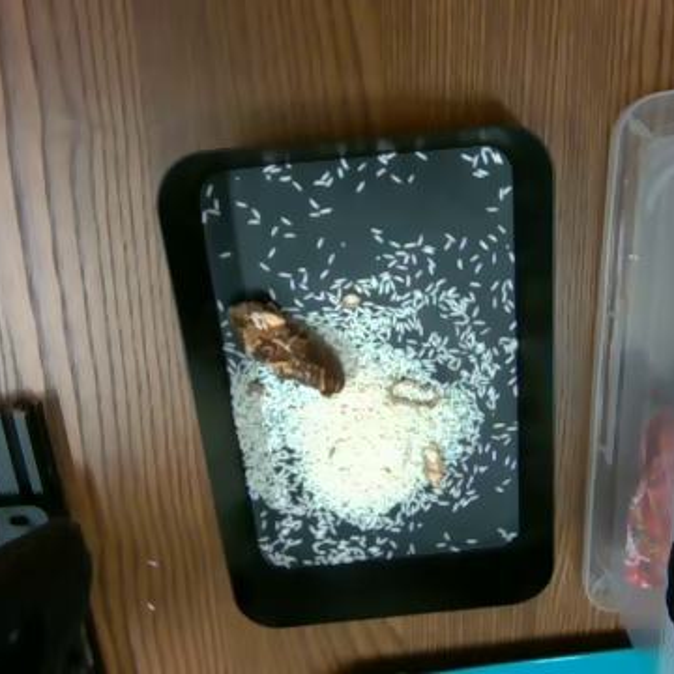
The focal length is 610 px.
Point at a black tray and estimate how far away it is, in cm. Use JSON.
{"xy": [495, 573], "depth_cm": 39.5}
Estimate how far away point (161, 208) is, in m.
0.313
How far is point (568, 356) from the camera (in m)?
0.356
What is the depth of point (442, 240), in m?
0.327
